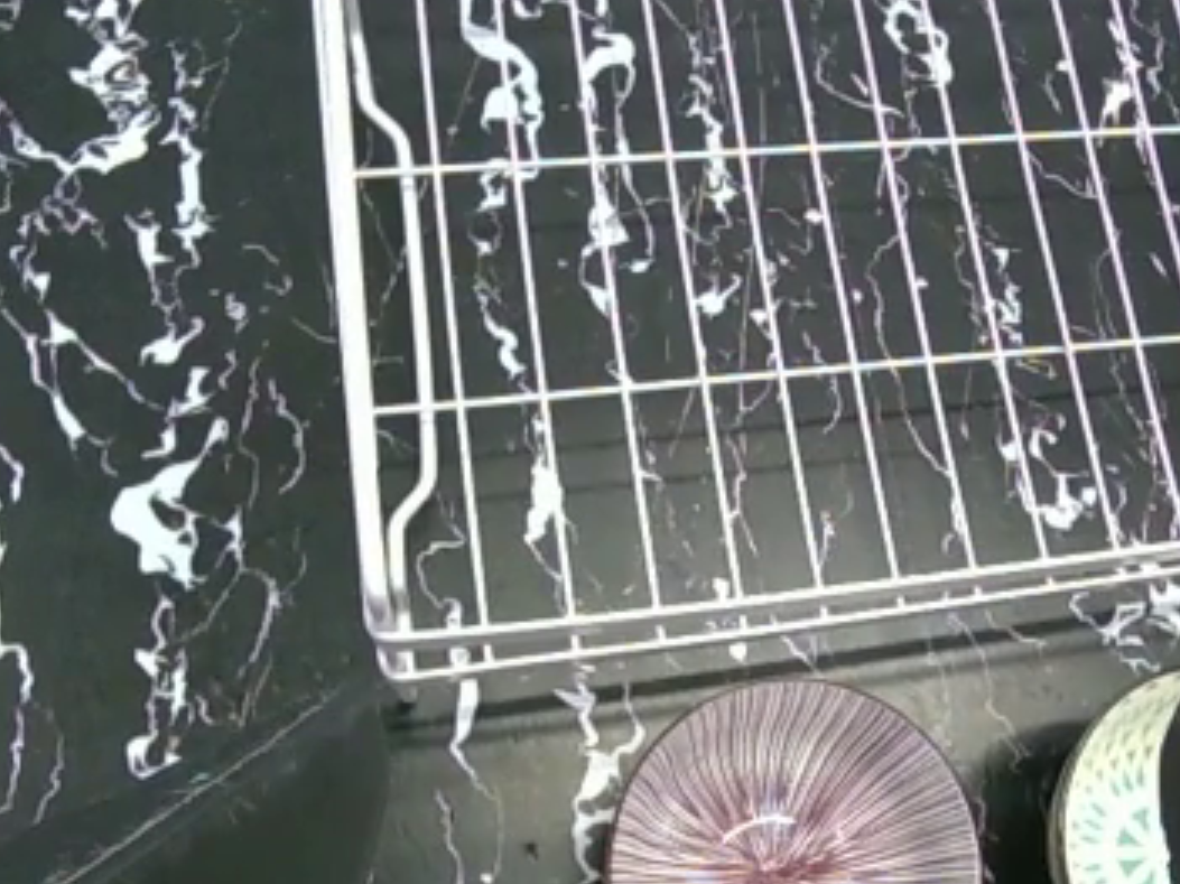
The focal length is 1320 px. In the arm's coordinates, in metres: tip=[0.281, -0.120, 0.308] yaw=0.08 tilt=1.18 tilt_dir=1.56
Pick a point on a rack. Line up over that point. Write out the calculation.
Rack: at (818, 273)
Going straight down, the gripper lands at: (580, 868)
Gap right in the picture ≈ 0.079 m
Gap up in the picture ≈ 0.221 m
Picture right, in the arm's axes = (cos(yaw), sin(yaw)) = (cos(0.08), sin(0.08)) = (0.997, 0.080)
Picture up, in the arm's axes = (-sin(yaw), cos(yaw)) = (-0.080, 0.997)
Move = gap right × picture right + gap up × picture up = 0.079 × (0.997, 0.080) + 0.221 × (-0.080, 0.997) = (0.061, 0.227) m
Goal = tip + move = (0.281, -0.120) + (0.061, 0.227) = (0.342, 0.107) m
Length of the move = √(0.061² + 0.227²) = 0.235 m
Lined up to begin with (within 0.02 m)? 0.235 ≥ 0.02, so no
